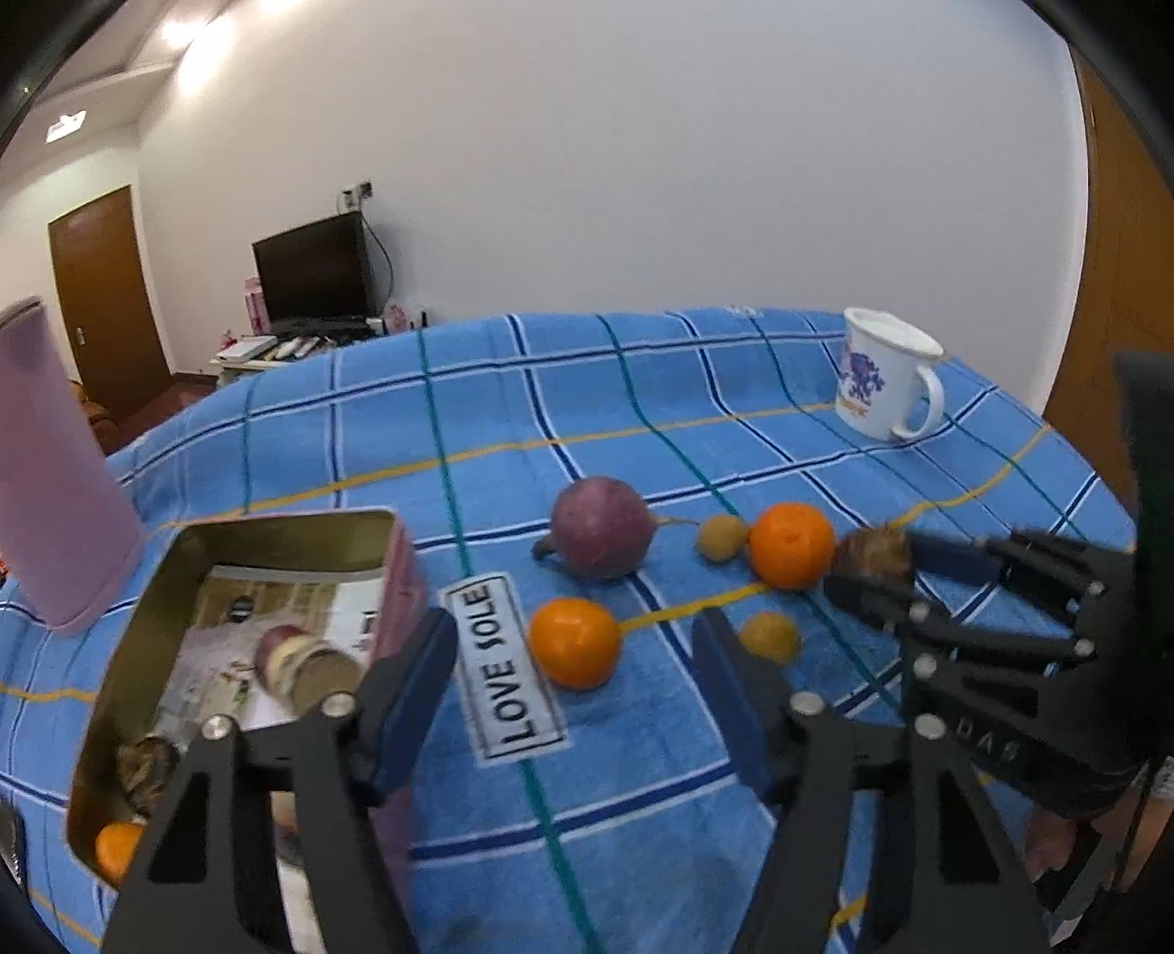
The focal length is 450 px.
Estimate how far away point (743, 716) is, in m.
0.08
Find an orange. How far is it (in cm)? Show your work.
Position in the image: (577, 637)
Edges: (529, 634), (619, 652)
Size in pixels = √((619 - 529)² + (652 - 634)²) = 92 px
Physical size ≈ 3.6 cm
Distance from the camera = focal length × physical size / size in pixels = 450 × 3.6 / 92 = 17.6 cm
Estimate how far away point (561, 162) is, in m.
1.06
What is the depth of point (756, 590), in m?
0.21
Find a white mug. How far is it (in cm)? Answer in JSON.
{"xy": [886, 359], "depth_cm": 28.6}
